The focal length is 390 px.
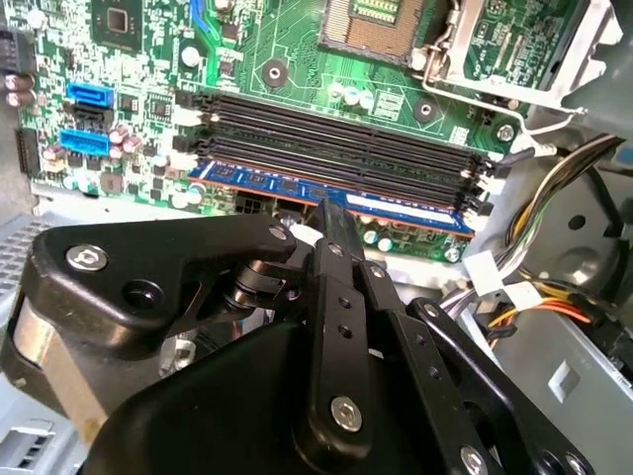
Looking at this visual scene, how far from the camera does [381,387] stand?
0.085 meters

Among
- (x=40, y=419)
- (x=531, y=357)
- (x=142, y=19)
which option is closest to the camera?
(x=40, y=419)

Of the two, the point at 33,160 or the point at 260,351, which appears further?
the point at 33,160

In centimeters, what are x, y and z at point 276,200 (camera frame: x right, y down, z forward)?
(-2.0, -1.9, 20.2)

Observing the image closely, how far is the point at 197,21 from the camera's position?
169 mm

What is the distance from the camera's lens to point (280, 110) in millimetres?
185

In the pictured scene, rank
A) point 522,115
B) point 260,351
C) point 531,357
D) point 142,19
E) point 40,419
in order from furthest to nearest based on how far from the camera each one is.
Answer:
point 531,357 → point 522,115 → point 142,19 → point 40,419 → point 260,351

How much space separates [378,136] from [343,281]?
0.108m

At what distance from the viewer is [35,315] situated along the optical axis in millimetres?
64

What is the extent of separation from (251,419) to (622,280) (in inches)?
10.60

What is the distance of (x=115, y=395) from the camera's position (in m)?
0.062

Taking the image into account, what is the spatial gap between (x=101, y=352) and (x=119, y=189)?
0.163 metres

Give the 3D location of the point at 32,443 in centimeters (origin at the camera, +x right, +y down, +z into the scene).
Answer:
(-8.1, 5.9, 11.1)

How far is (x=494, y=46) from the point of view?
0.586ft

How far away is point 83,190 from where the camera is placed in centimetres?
20.5

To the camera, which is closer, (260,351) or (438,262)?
(260,351)

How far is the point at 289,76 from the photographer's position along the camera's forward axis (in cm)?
18.3

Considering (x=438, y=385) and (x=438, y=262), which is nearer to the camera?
(x=438, y=385)

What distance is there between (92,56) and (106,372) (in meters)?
0.169

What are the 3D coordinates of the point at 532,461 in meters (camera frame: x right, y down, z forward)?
(0.043, 0.045, 0.077)

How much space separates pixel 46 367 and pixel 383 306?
3.07 inches

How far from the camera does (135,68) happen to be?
18.0cm

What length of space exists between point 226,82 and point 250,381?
154 millimetres
